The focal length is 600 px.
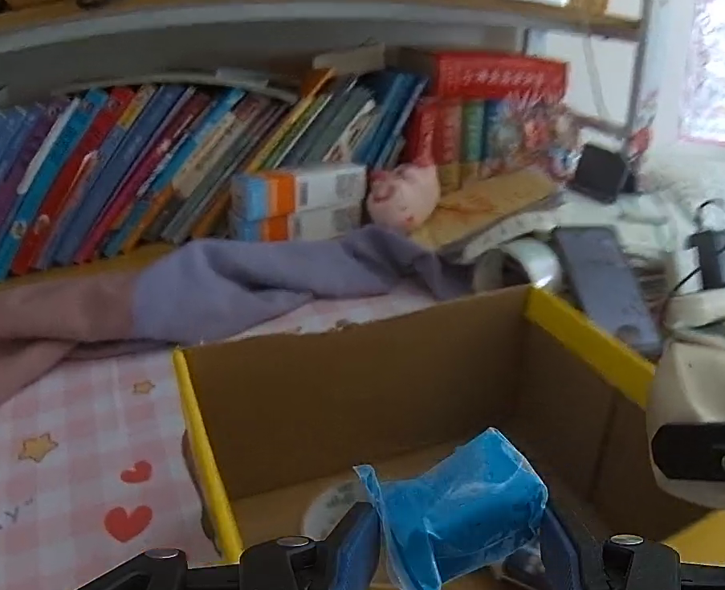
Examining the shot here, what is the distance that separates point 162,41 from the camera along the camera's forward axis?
0.724 m

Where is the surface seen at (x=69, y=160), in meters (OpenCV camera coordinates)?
(-0.330, -0.155, 0.604)

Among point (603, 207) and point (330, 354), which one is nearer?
point (330, 354)

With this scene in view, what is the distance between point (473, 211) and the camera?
2.297ft

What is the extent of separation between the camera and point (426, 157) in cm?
72.2

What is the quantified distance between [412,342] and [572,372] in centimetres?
10.5

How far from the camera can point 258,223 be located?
652mm

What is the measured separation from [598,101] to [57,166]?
0.793m

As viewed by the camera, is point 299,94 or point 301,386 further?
point 299,94

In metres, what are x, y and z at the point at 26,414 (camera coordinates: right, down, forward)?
(-0.300, 0.092, 0.461)

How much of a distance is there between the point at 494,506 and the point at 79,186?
2.058 ft

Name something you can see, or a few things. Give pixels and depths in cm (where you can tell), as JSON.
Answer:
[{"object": "blue wrapped block", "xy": [463, 514], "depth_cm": 12.7}, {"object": "open yellow cardboard box", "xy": [203, 433], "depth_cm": 25.9}, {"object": "cream block", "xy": [704, 410]}]

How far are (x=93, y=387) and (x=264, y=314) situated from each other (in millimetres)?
187

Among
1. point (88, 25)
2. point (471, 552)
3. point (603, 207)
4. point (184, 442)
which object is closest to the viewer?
point (471, 552)

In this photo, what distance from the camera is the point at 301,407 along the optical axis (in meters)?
0.367

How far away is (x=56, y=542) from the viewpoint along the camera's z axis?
0.338 meters

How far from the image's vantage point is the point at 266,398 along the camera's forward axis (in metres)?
0.354

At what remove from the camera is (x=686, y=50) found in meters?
1.113
